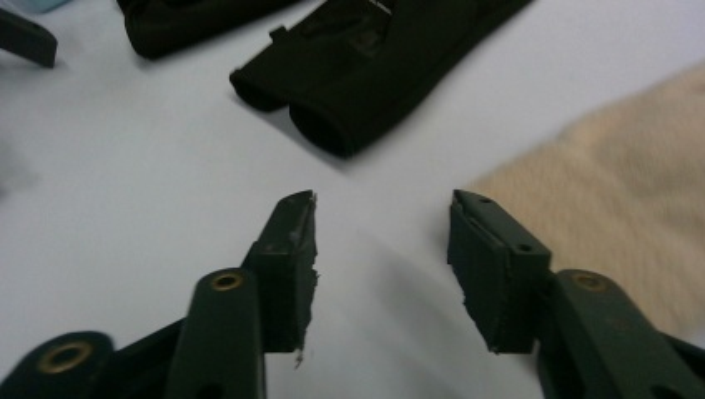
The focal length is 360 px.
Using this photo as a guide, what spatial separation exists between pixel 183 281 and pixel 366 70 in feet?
0.41

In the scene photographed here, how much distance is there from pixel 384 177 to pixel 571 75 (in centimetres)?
11.7

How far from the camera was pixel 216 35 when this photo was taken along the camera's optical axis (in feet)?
0.73

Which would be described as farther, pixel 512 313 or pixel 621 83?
pixel 621 83

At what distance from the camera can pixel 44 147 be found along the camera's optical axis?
18.4 cm

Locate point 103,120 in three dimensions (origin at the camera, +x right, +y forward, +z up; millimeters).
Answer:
(-132, 192, 42)

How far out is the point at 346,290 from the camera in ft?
0.44

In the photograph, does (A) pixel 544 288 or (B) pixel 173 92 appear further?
(B) pixel 173 92

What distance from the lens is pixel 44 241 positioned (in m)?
0.15

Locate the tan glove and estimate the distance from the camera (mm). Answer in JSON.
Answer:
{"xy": [614, 200], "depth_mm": 121}

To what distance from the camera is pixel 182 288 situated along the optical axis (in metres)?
0.14

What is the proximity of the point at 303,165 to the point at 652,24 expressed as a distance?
21.5cm

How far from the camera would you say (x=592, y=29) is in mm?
205

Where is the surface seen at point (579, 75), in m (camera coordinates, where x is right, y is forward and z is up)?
(0.118, 0.186, 0.064)

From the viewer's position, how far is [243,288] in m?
0.07

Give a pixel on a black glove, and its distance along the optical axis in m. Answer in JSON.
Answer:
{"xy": [374, 67], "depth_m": 0.175}

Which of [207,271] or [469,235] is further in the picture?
[207,271]

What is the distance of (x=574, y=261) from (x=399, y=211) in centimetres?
6.4

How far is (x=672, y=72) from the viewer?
184mm
